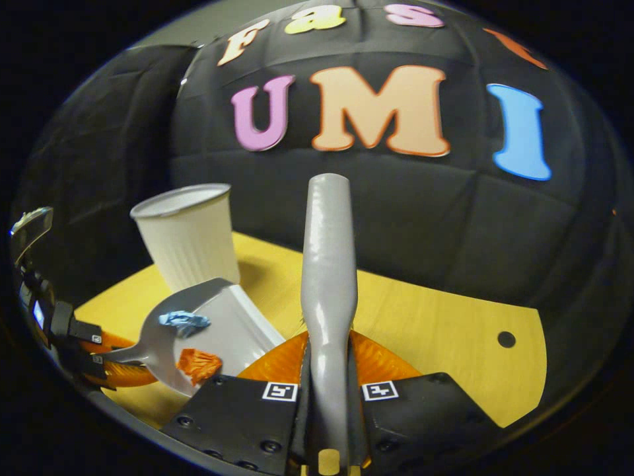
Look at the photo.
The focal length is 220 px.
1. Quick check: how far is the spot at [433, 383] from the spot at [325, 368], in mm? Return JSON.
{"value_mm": 51}
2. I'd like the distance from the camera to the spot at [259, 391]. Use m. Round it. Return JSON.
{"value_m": 0.06}
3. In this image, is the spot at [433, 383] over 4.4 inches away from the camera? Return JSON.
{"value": false}
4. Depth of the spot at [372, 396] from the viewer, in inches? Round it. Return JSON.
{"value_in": 2}
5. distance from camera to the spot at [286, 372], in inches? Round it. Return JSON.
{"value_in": 3}
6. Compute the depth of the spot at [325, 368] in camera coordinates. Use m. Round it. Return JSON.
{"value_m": 0.08}
